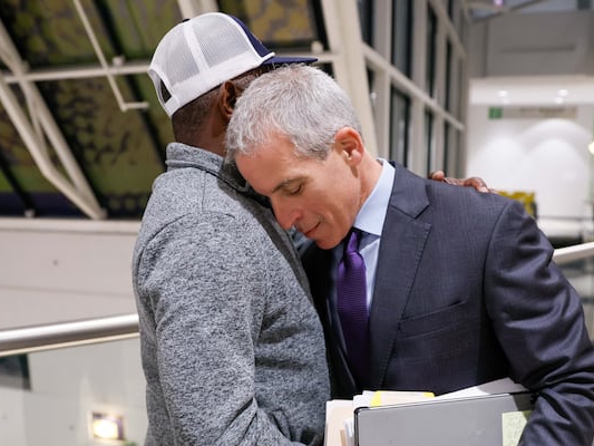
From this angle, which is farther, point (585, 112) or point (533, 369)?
point (585, 112)

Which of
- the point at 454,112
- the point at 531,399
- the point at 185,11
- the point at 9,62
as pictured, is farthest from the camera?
the point at 454,112

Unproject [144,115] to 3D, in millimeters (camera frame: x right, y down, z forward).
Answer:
(-1663, -1172, 5945)

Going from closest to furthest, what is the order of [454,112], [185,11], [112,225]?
1. [185,11]
2. [112,225]
3. [454,112]

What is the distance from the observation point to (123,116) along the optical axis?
6.04 meters

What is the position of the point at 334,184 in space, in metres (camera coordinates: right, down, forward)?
(0.08, -0.08, 1.08)

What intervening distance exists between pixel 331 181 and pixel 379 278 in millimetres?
232

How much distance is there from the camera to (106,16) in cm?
509

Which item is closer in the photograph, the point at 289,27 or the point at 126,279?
the point at 289,27

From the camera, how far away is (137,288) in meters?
0.98

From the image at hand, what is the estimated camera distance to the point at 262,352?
1057 mm

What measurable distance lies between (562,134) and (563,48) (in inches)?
185

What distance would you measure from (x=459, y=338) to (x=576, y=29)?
13.7m

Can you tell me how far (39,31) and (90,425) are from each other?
4.51 meters

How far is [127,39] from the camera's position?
17.2ft

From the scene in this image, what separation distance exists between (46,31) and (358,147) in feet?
17.5

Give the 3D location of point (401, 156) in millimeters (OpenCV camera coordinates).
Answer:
(1445, -914, 7480)

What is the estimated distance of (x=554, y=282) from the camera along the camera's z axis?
3.50ft

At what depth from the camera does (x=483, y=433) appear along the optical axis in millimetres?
1079

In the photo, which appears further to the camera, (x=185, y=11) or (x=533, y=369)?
(x=185, y=11)

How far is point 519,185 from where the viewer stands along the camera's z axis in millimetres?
16829

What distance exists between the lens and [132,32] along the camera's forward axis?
17.0 ft

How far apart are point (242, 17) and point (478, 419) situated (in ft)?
13.8
